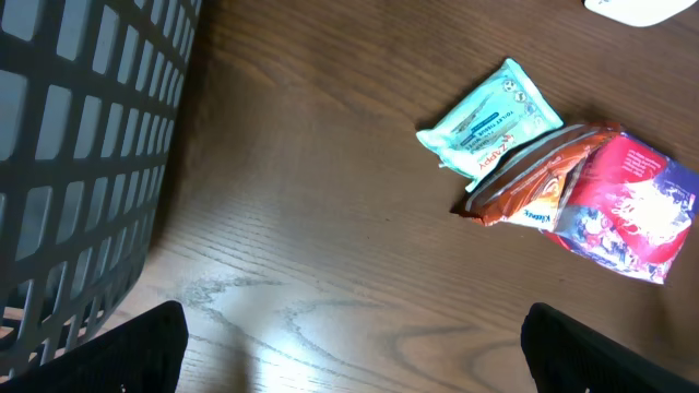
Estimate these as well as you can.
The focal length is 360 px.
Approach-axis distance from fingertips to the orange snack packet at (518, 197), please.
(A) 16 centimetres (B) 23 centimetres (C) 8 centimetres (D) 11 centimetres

B

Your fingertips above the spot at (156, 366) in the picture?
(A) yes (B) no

A

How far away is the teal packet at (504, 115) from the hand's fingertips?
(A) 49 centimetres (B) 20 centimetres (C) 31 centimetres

C

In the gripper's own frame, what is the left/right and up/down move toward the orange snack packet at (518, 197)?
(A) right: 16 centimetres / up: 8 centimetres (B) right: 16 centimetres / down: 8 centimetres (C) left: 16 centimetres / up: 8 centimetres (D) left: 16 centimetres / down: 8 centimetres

B

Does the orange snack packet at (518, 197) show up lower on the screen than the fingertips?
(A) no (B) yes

A

